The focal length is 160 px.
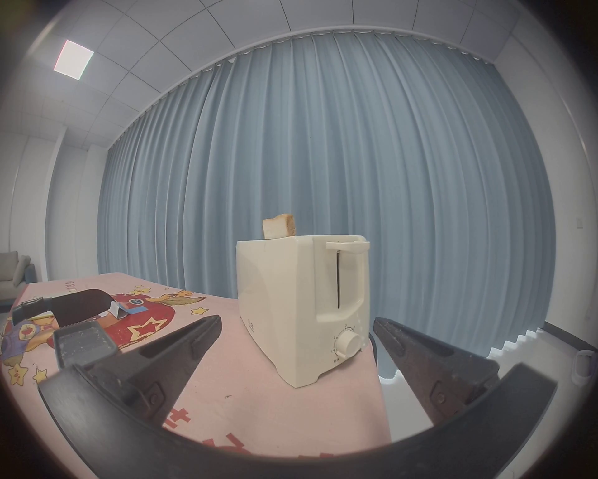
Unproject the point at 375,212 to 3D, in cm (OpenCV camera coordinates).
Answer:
(40.4, -13.9, 79.3)

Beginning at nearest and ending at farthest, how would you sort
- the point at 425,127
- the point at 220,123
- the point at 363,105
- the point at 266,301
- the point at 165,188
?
the point at 266,301 < the point at 425,127 < the point at 363,105 < the point at 220,123 < the point at 165,188

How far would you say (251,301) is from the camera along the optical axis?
213 millimetres

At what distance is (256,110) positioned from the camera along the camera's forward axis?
0.946 metres

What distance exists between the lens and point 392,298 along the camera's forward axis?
2.529 feet

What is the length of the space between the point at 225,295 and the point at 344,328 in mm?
1060

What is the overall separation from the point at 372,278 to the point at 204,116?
1728mm

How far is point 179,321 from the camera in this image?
256 millimetres

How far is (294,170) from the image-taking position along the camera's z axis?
87.3 cm

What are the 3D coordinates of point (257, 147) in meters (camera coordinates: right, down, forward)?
(-0.257, -0.579, 0.922)

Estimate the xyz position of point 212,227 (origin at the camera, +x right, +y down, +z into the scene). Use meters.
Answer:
(-0.583, -0.081, 1.017)

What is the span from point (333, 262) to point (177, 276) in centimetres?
133.6

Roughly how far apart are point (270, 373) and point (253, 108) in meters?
1.389

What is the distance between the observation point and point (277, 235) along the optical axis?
0.215m

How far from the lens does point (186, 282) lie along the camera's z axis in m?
1.014

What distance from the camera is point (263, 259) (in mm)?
180

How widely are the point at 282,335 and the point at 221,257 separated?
1.021m

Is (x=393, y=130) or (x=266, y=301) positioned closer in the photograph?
(x=266, y=301)

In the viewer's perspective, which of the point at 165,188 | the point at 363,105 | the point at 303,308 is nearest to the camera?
the point at 303,308

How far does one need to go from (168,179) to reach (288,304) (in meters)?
1.582

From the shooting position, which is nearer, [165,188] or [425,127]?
[425,127]

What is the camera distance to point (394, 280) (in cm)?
76.8

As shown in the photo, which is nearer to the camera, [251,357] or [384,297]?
[251,357]
